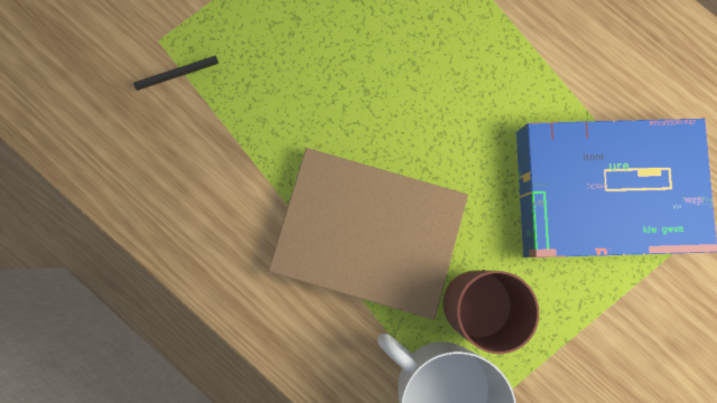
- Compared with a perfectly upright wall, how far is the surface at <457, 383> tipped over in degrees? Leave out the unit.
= 90
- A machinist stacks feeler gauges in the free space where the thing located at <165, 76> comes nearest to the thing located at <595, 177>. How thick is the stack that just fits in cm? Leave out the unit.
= 27.5
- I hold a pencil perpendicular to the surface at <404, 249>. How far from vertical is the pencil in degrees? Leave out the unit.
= 0
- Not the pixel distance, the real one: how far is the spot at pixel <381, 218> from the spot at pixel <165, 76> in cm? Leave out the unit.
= 23.1
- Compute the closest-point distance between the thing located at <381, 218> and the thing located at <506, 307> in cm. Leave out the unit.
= 0.5
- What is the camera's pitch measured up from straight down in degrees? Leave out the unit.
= 6
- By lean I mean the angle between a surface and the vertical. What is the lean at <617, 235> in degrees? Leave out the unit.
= 90
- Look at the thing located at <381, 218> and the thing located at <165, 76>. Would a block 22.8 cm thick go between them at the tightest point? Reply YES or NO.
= NO
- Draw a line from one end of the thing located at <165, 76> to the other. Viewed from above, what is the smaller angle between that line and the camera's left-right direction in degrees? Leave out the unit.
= 19
